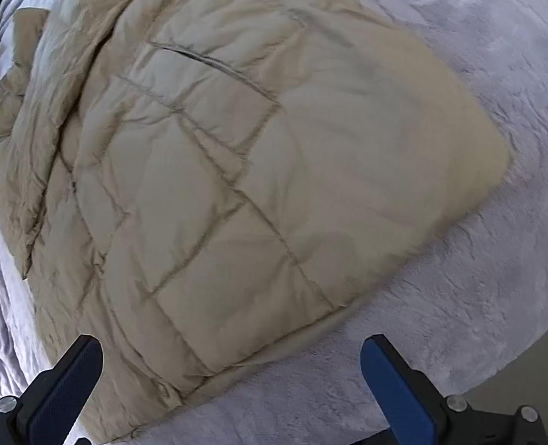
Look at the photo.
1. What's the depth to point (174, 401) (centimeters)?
20.6
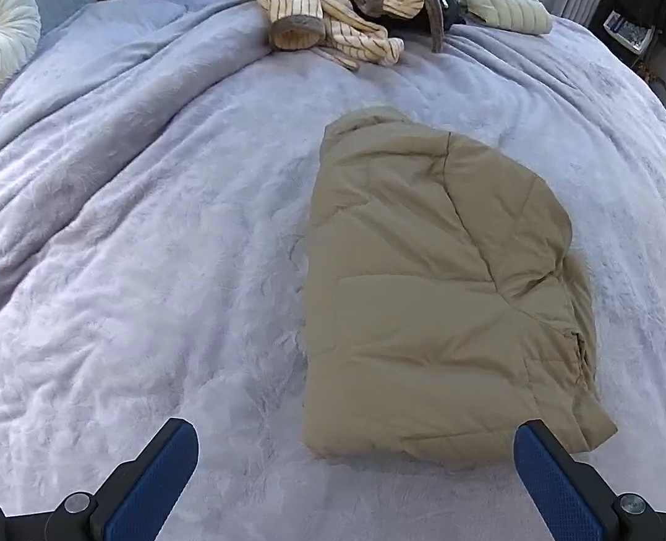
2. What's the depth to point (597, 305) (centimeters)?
40.5
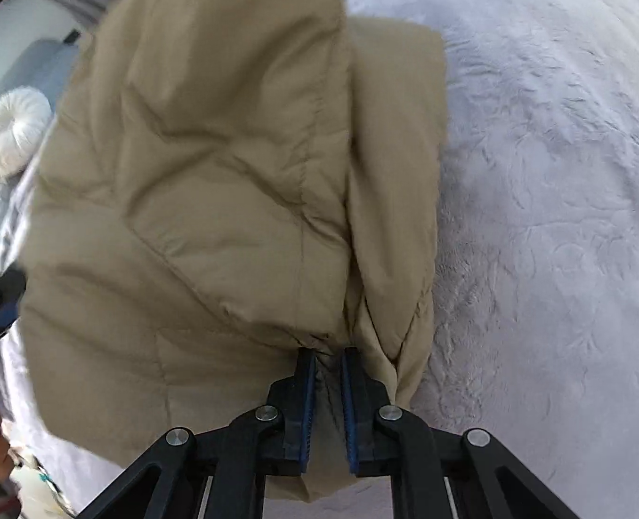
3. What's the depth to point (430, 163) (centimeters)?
9.9
